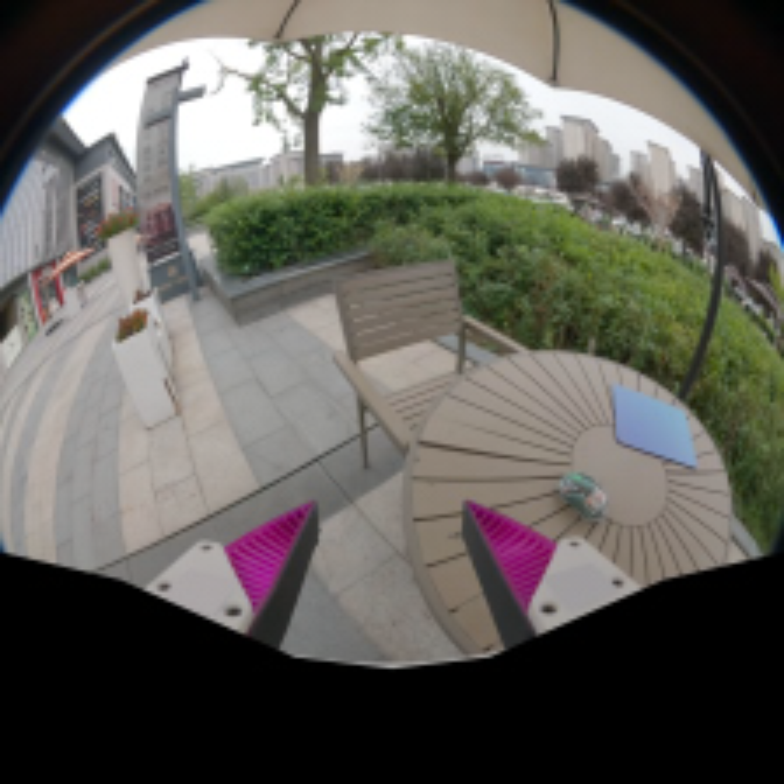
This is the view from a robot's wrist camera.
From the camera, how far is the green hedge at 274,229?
255.5 cm

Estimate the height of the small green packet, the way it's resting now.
2.8 cm

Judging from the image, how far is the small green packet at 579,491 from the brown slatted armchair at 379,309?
84.3 cm

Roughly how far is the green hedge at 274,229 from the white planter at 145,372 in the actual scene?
189.8 cm

